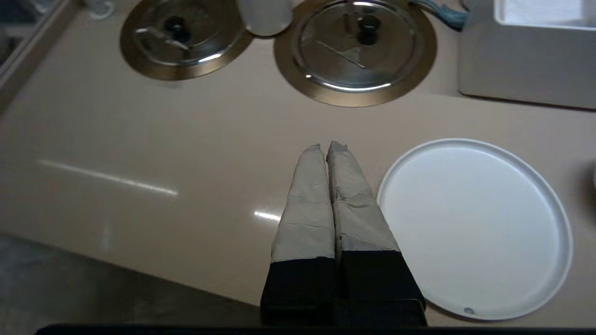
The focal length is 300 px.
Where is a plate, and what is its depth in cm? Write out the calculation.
Position in the image: (472, 210)
Opposite edges: (439, 139), (523, 314)
Size in the image = sqrt((523 - 439)^2 + (314 - 139)^2) = 194 px
True size: about 27.4 cm
Distance = focal length * true size / size in the image = 300 * 27.4 / 194 = 42.4 cm
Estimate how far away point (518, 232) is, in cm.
43.1
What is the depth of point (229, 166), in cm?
53.1
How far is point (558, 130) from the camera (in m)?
0.491
